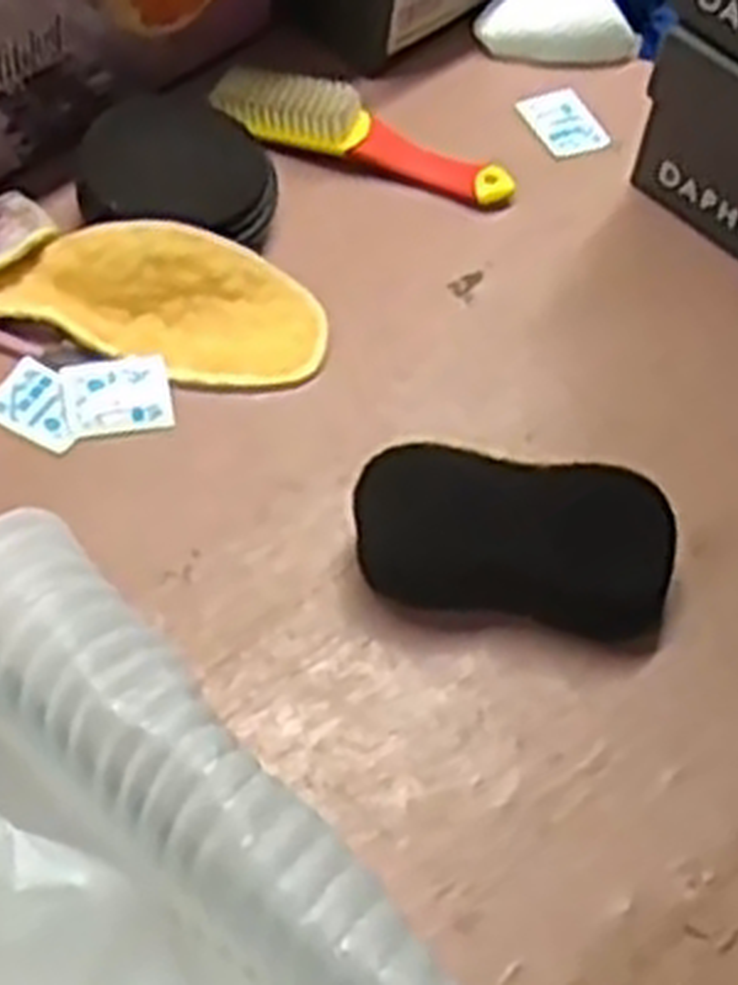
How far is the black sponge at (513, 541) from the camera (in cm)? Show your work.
Edge pixels: (353, 507), (674, 566)
Physical size parallel to the image plane ≈ 13.3 cm
Size in the image = √((674 − 353)² + (566 − 507)²) = 326 px
Focal length ≈ 1450 px
Distance = focal length × physical size ÷ size in the image = 1450 × 13.3 ÷ 326 = 59.2 cm
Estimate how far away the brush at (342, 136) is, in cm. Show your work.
Edge pixels: (214, 86), (514, 179)
Physical size parallel to the image plane ≈ 15.9 cm
Size in the image = √((514 − 214)² + (179 − 86)²) = 314 px
Distance = focal length × physical size ÷ size in the image = 1450 × 15.9 ÷ 314 = 73.4 cm
